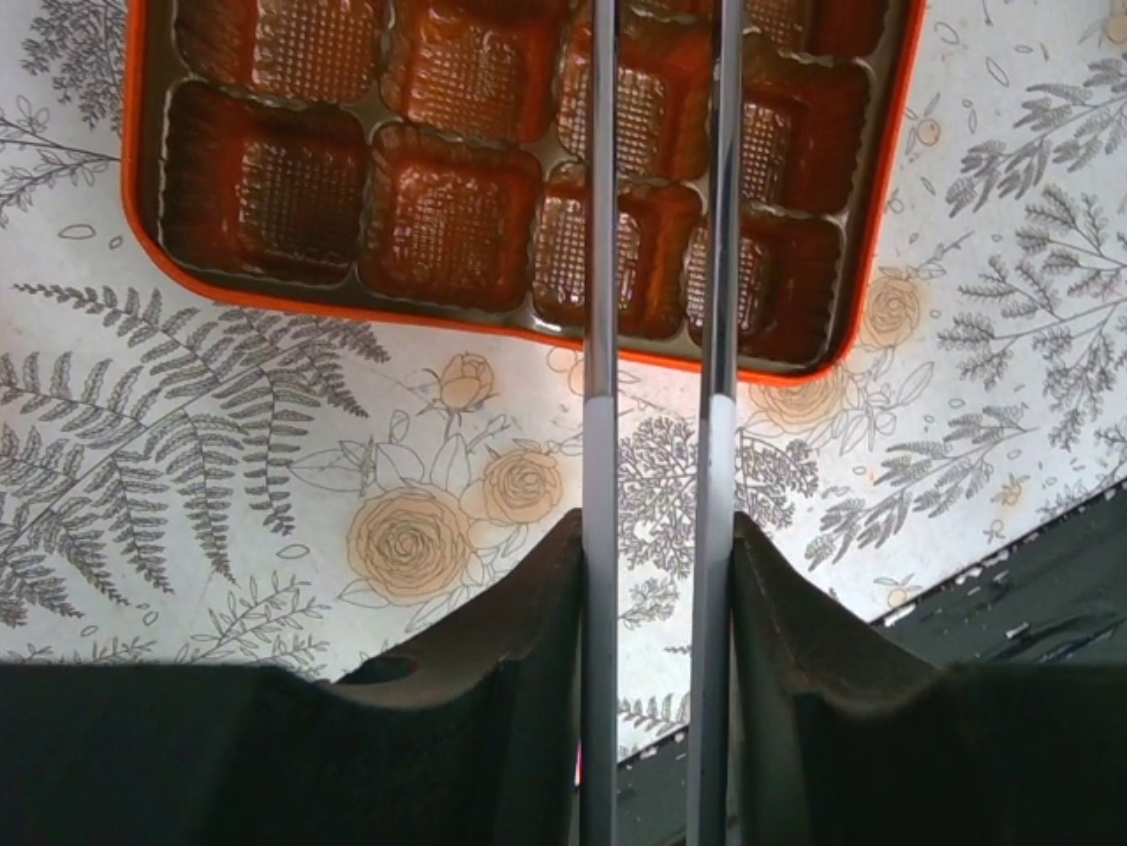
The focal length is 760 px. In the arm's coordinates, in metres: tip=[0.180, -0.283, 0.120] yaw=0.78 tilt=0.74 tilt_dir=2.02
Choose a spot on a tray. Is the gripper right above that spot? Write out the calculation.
Tray: pixel (353, 131)
Going straight down, the gripper lands at: (568, 428)
Offset right in the picture ~ -0.060 m
Offset up in the picture ~ 0.087 m
Picture right, in the arm's axes = (cos(yaw), sin(yaw)) = (cos(0.78), sin(0.78)) = (0.711, 0.703)
Picture up, in the arm's axes = (-sin(yaw), cos(yaw)) = (-0.703, 0.711)
Move = offset right * picture right + offset up * picture up = -0.060 * (0.711, 0.703) + 0.087 * (-0.703, 0.711) = (-0.104, 0.020) m
New position = tip + move = (0.180, -0.283) + (-0.104, 0.020) = (0.076, -0.263) m
Distance to move = sqrt((-0.104)**2 + 0.020**2) = 0.106 m
Lined up (within 0.02 m)? 0.106 >= 0.02, so no
